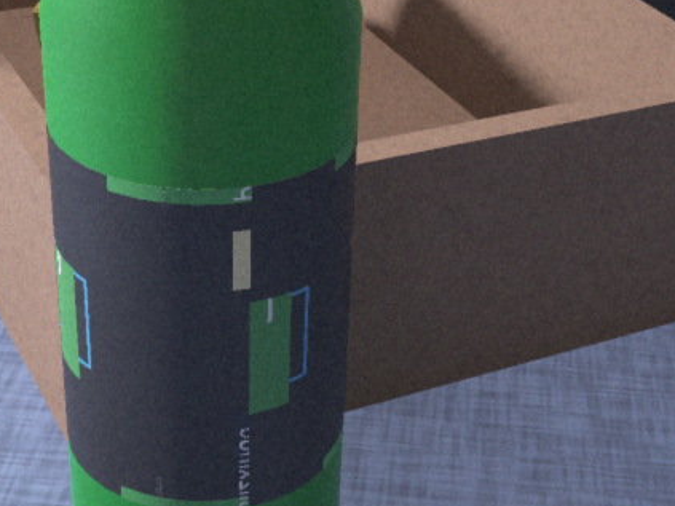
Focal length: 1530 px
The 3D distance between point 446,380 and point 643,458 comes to 5.8 centimetres.
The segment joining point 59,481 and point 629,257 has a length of 16.7 centimetres.
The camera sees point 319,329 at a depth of 30.4 centimetres.
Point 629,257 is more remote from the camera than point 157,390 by 13.1 centimetres.
